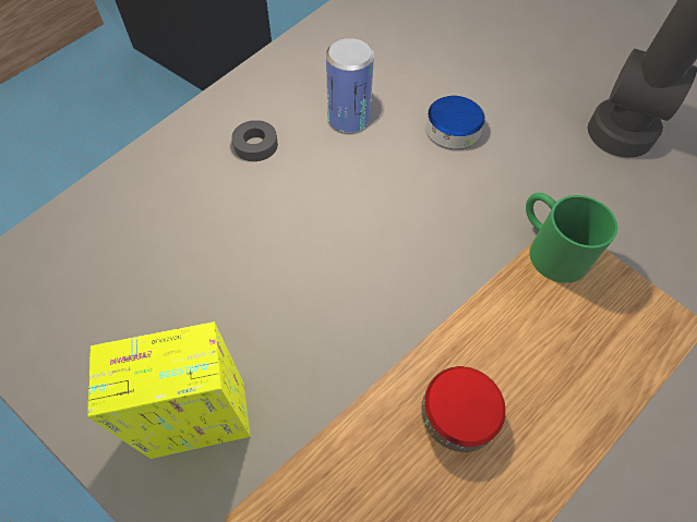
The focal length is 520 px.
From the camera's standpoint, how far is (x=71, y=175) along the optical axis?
5.222 feet

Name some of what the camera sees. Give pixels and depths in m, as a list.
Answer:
- can [349,84]: 0.716 m

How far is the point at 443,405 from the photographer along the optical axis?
54.5cm

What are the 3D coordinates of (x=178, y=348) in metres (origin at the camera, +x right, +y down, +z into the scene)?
(-0.144, 0.074, 0.438)

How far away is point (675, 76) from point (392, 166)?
1.247ft

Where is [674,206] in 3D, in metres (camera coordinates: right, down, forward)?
(0.457, -0.076, 0.734)

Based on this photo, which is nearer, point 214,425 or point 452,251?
point 214,425

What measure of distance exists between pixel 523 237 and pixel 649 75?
0.264 m

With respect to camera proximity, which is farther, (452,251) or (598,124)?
(598,124)

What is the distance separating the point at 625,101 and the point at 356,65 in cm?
37.5

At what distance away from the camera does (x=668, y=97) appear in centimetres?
69.1

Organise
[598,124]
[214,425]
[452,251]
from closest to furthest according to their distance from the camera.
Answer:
[214,425] → [452,251] → [598,124]

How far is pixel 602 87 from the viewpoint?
862 millimetres

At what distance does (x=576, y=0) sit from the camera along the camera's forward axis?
990 millimetres

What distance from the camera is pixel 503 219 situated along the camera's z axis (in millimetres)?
717

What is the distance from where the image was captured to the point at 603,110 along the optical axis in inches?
30.82

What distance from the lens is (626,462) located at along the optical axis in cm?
55.2

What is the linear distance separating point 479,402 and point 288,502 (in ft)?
0.724
